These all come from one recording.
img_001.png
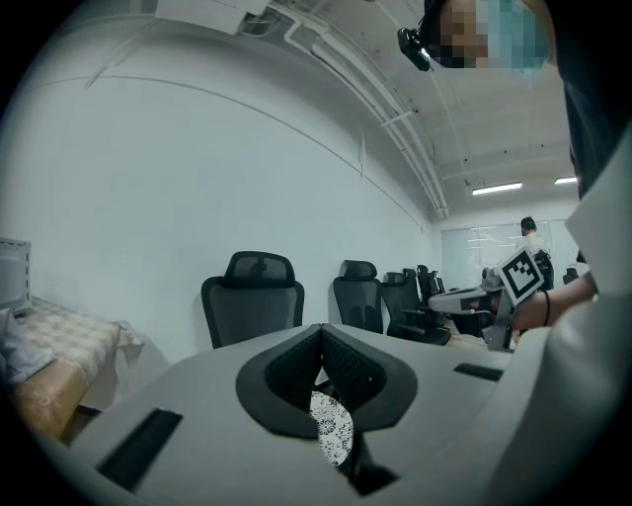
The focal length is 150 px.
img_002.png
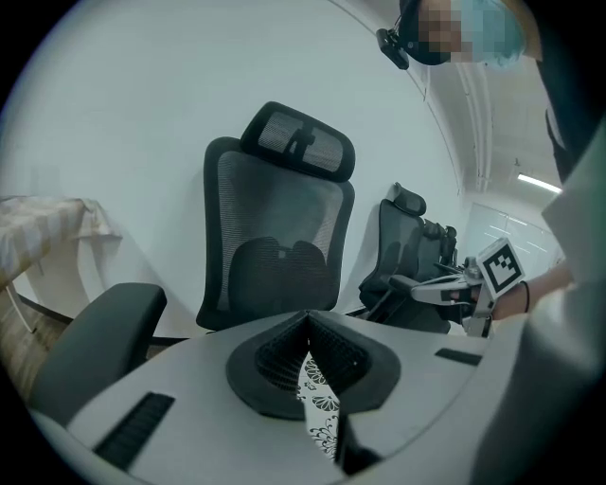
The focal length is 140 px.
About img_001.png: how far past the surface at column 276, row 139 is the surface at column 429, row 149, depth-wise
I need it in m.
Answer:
1.33m
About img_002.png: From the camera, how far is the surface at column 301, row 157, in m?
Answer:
0.41m
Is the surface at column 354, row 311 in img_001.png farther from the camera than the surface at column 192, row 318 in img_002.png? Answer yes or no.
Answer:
yes
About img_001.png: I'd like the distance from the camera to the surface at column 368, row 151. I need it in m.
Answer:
1.67m
